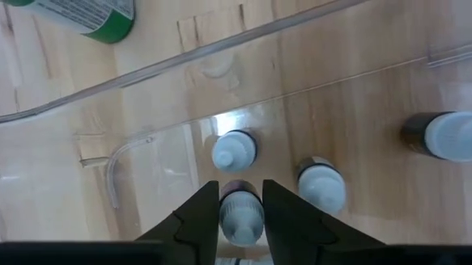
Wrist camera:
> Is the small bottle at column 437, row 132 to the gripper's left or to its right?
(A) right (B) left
A
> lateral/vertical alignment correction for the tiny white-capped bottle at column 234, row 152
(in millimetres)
Left: 4mm, up: 18mm.
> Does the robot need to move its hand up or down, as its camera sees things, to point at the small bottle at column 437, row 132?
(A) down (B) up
B
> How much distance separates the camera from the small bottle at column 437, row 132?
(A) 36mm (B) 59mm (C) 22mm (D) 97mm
D
